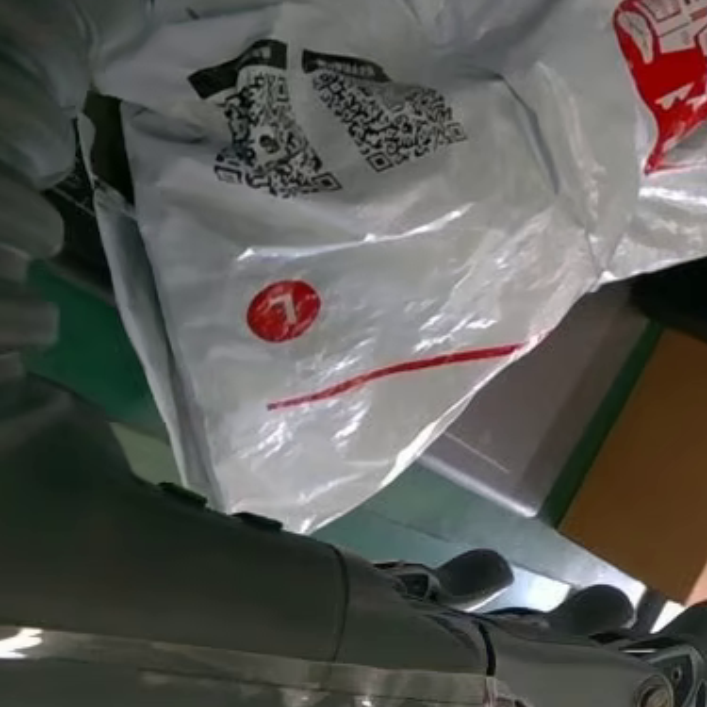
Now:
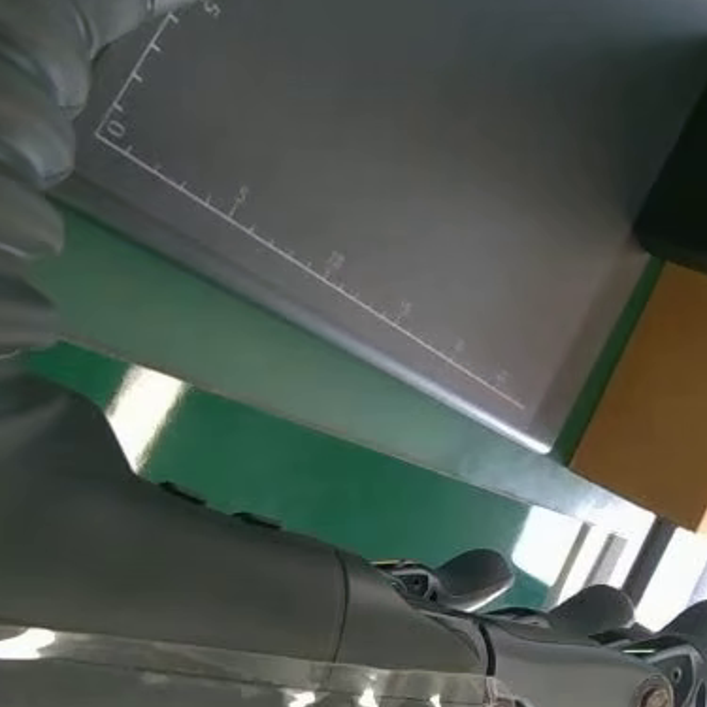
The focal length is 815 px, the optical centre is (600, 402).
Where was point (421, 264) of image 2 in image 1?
hidden
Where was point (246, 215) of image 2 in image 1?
hidden
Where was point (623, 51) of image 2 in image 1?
hidden
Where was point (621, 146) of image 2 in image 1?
hidden
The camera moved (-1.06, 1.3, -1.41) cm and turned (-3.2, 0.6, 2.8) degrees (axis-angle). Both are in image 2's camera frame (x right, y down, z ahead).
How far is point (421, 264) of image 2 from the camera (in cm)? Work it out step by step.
In image 1: hidden, so can't triangulate
Estimated depth ≈ 36.1 cm
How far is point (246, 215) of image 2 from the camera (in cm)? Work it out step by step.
In image 1: hidden, so can't triangulate
Estimated depth ≈ 27.5 cm
